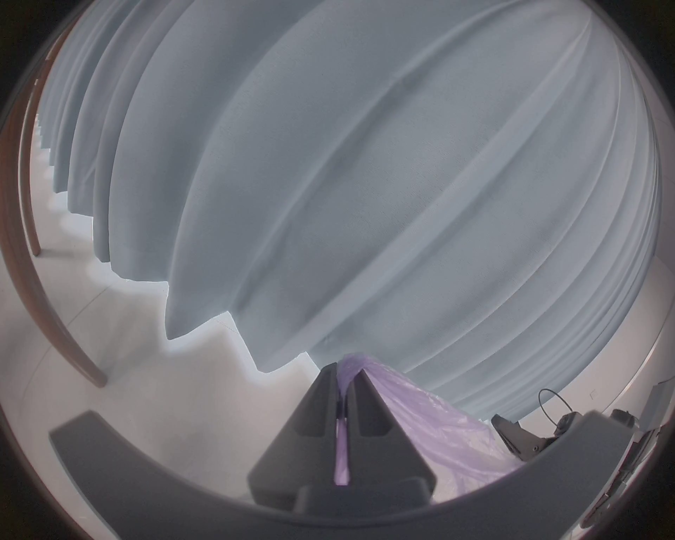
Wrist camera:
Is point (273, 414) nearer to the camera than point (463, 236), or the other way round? point (463, 236)
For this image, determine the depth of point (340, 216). 0.199 meters
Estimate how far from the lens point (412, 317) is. 0.282 meters
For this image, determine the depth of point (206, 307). 0.271 meters
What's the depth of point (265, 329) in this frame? 0.293 meters
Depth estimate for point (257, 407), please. 0.286 meters
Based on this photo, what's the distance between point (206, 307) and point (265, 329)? 0.113 meters
